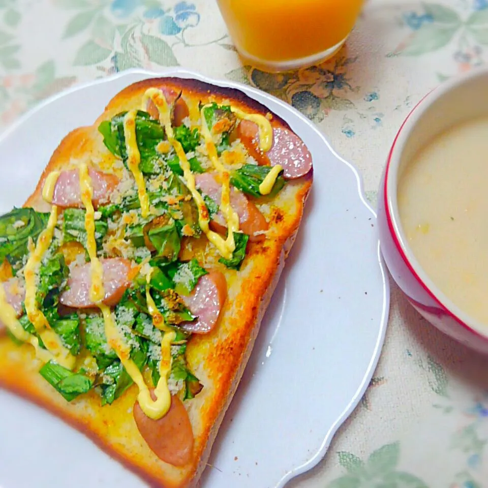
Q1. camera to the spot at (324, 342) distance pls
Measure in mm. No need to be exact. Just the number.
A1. 331

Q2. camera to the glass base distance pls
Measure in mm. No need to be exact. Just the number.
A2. 389

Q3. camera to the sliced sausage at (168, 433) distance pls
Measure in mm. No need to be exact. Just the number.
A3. 310

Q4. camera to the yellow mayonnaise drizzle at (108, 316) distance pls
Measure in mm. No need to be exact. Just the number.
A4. 325

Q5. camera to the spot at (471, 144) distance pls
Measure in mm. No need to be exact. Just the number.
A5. 308

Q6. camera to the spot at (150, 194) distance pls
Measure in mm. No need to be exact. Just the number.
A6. 342

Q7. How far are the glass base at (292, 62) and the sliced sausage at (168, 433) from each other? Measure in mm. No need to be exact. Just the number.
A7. 193

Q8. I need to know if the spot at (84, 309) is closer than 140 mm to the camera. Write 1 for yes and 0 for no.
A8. 0

